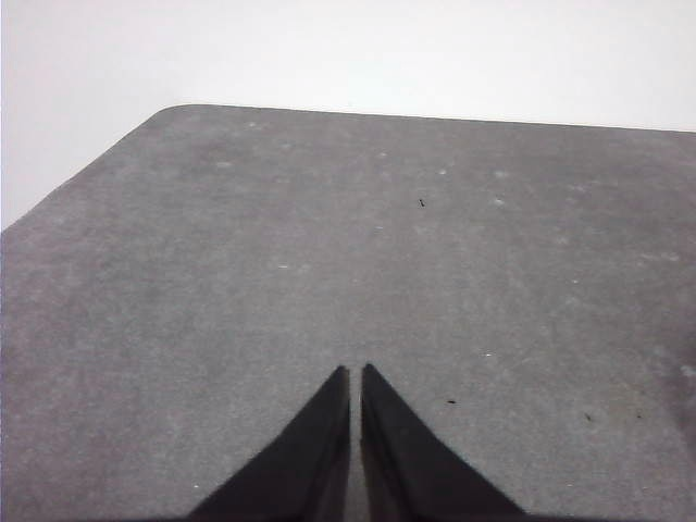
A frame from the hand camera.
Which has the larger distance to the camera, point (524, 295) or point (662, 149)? point (662, 149)
